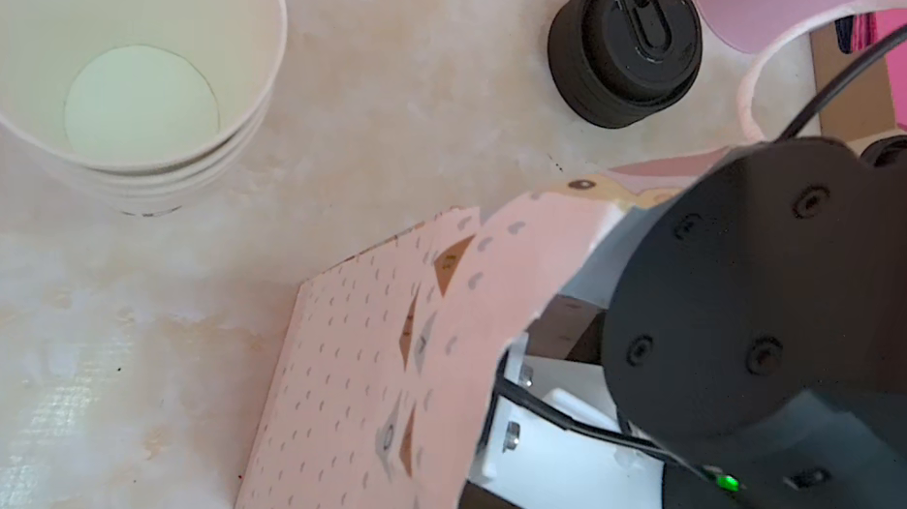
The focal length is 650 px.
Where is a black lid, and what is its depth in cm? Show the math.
Pixel: (626, 28)
Opposite edges: (554, 77), (696, 10)
Apparent span = sqrt((696 - 554)^2 + (77 - 10)^2) = 157 px
Physical span: about 9.3 cm
Depth = focal length * physical span / apparent span = 650 * 9.3 / 157 = 38.5 cm
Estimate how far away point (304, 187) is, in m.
0.352
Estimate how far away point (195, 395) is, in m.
0.316
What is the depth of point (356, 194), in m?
0.362
